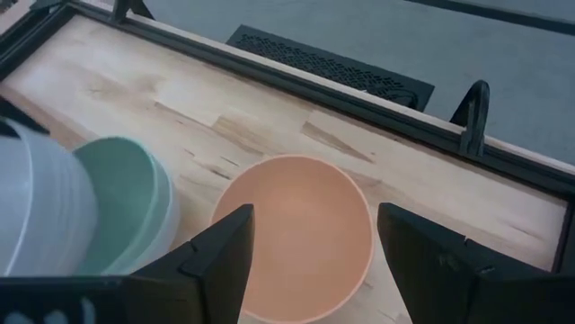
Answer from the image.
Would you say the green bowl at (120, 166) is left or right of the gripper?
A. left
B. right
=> A
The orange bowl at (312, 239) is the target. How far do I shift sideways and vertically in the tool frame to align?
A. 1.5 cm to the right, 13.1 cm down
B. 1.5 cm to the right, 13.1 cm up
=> A
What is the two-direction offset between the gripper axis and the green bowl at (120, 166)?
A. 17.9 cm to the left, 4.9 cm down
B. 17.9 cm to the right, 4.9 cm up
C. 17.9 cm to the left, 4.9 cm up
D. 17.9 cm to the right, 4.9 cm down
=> A
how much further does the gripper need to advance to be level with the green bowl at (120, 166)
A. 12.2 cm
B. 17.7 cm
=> B
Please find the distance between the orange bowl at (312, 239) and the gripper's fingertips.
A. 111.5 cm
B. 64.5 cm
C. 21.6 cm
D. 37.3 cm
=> C
